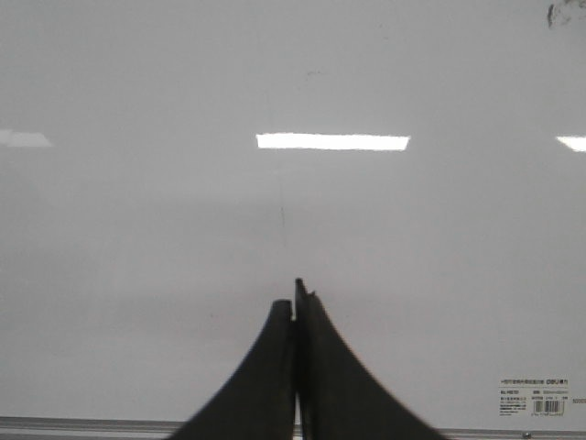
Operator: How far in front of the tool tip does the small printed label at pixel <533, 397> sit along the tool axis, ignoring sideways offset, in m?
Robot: 0.161 meters
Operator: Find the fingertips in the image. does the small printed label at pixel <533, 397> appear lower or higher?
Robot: lower
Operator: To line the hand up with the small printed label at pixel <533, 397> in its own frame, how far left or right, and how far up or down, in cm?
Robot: right by 17.0 centimeters, down by 16.9 centimeters
